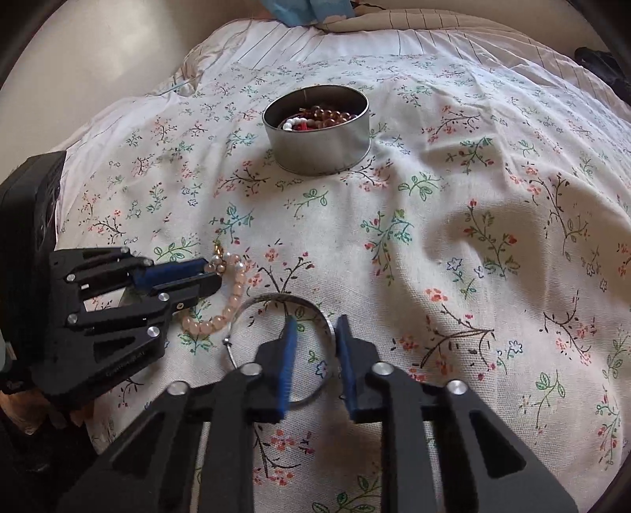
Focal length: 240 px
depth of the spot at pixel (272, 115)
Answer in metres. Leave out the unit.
0.204
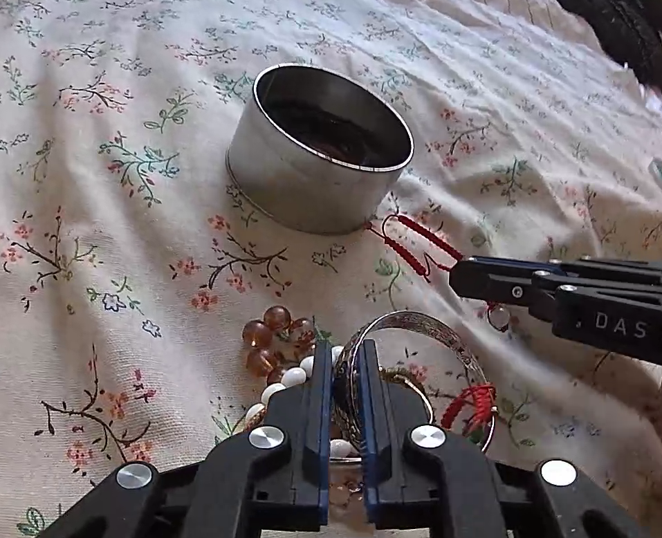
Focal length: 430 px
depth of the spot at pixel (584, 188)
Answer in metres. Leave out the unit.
0.288
